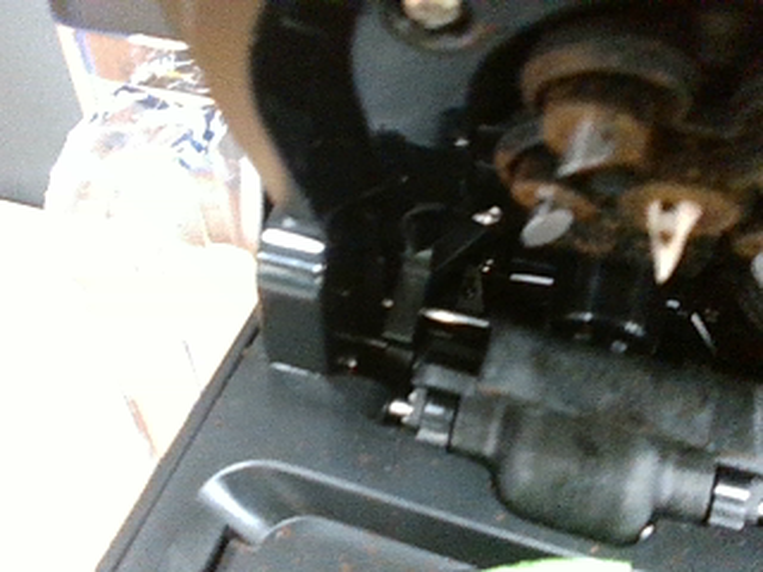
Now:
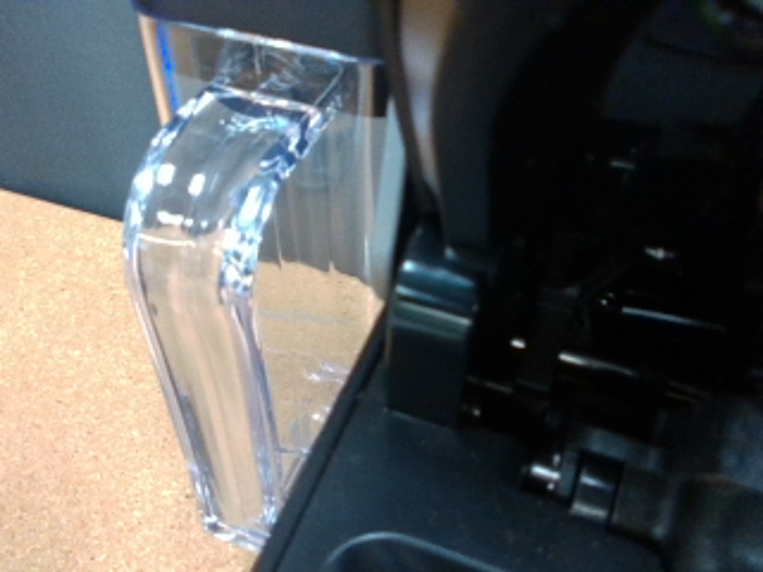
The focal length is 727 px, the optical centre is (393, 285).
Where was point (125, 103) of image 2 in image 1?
hidden
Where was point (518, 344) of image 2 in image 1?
[387, 304]
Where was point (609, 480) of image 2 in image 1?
[448, 409]
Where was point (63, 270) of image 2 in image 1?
[30, 270]
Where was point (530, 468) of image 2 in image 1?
[390, 405]
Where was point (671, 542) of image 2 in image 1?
[498, 457]
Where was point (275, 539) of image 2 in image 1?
[165, 466]
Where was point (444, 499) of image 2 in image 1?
[311, 432]
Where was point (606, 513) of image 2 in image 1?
[447, 437]
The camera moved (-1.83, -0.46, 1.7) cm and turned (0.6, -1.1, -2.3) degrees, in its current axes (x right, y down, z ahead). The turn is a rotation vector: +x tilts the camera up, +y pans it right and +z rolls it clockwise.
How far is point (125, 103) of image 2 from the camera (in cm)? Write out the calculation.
Same point in image 1: hidden, so can't triangulate
Depth: about 48.7 cm
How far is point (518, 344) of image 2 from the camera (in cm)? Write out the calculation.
Same point in image 1: (387, 304)
Lens distortion: small
Corrected for the turn = (387, 304) rotated by (-0.6, 1.1, 2.3) degrees = (400, 312)
Disparity in x = 400 - 518 = -118 px
Pixels from centre = 400 - 393 = 7 px
Depth = (focal length * move right - pixels from centre * move ahead) / disparity = (727 * (-1.83) - 7 * 1.7) / (-118) = (-1330.41 - 11.9) / (-118) = -1342.31 / (-118) = 11.4 cm
